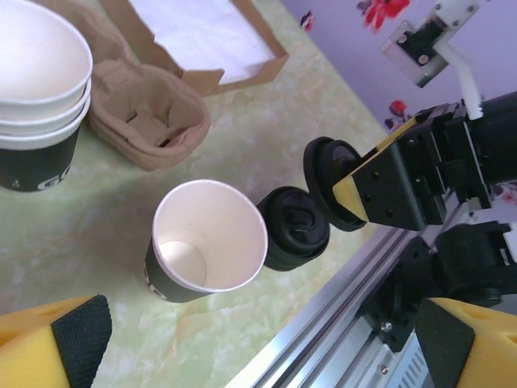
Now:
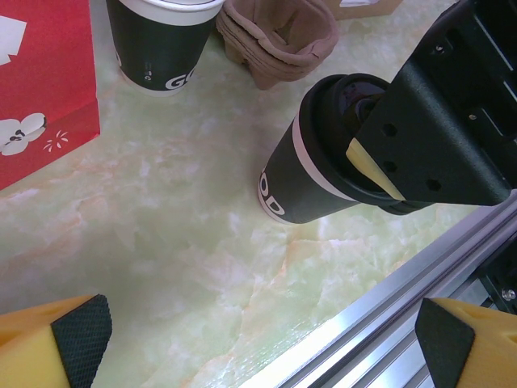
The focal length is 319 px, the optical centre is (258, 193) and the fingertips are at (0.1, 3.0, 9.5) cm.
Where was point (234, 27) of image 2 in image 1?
[105, 127]
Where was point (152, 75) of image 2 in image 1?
[19, 182]
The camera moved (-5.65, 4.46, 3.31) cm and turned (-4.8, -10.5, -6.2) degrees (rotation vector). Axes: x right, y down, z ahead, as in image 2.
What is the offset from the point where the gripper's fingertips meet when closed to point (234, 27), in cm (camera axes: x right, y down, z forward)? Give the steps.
In image 1: (105, 127)
Lens distortion: small
With the camera's turn undone = (105, 127) rotated by (4.8, 10.5, 6.2) degrees = (178, 91)
Shift in y = 91 − 27 = 64 px
Pixels from centre = 91 − 193 = -102 px
Depth = (focal length × move down − pixels from centre × move ahead) / shift = (319 × 4.46 − (-102) × 3.31) / 64 = (1422.74 − (-337.62)) / 64 = 1760.36 / 64 = 27.5 cm
Right of the camera ≈ -2.1 cm
Down from the camera ≈ -14.5 cm
Offset = (right, down, depth) − fingertips = (-2.1, -14.5, 27.5) − (0.1, 3.0, 9.5) = (-2.2, -17.5, 18.0) cm
If I closed now, would that point be between the fingertips? no
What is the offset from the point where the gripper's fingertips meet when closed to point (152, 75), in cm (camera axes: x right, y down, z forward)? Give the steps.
In image 1: (19, 182)
Lens distortion: small
With the camera's turn undone = (19, 182) rotated by (4.8, 10.5, 6.2) degrees = (102, 137)
Shift in y = 137 − 75 = 62 px
Pixels from centre = 137 − 193 = -56 px
Depth = (focal length × move down − pixels from centre × move ahead) / shift = (319 × 4.46 − (-56) × 3.31) / 62 = (1422.74 − (-185.36)) / 62 = 1608.1 / 62 = 25.9 cm
Right of the camera = (x − centre x) × depth / focal length = (152 − 258) × 25.9 / 319 = -8.6 cm
Down from the camera = (y − centre y) × depth / focal length = (75 − 193) × 25.9 / 319 = -9.6 cm
Offset = (right, down, depth) − fingertips = (-8.6, -9.6, 25.9) − (0.1, 3.0, 9.5) = (-8.7, -12.6, 16.4) cm
If I closed now, would that point be between the fingertips? no
